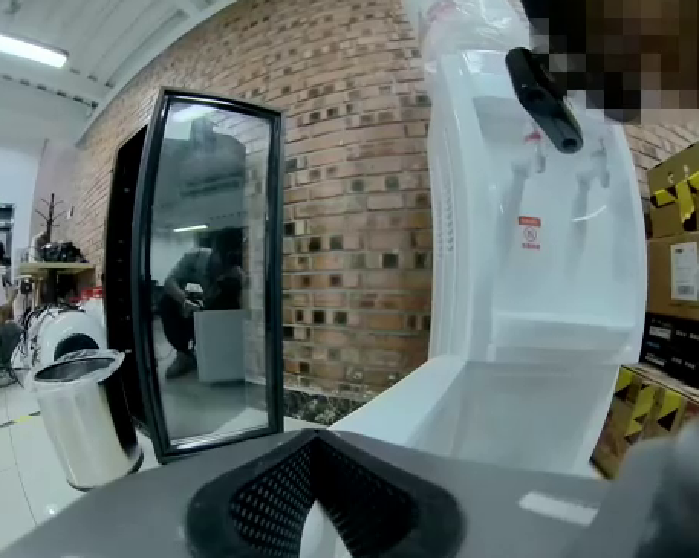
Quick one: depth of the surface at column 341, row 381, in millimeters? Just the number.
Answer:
719
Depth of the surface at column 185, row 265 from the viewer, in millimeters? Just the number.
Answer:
488
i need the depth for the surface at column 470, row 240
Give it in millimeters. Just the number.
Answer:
267
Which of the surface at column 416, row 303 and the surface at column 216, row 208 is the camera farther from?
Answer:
surface at column 416, row 303
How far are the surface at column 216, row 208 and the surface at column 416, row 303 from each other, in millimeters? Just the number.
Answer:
616
